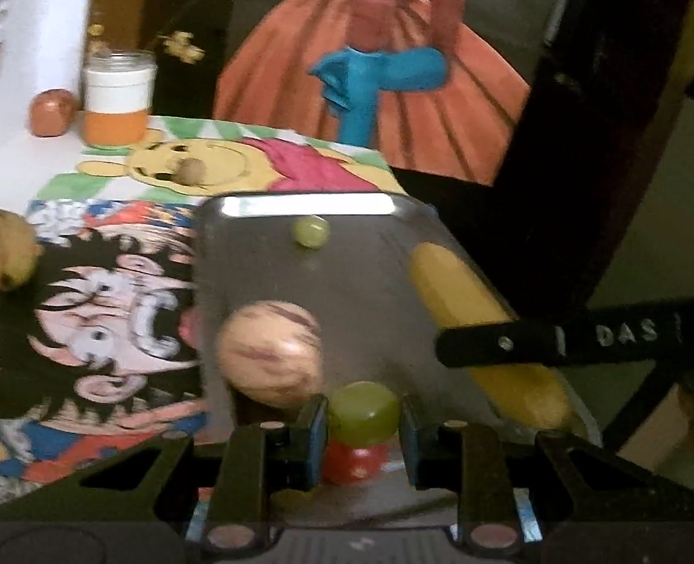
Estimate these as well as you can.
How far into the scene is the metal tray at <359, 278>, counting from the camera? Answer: About 32.8 centimetres.
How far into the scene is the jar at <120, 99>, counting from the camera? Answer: About 42.1 centimetres.
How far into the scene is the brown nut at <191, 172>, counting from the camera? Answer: About 40.7 centimetres.
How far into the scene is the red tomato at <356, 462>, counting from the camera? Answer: About 17.6 centimetres.
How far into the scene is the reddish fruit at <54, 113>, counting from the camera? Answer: About 43.3 centimetres.
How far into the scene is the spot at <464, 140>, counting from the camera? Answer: About 87.0 centimetres.
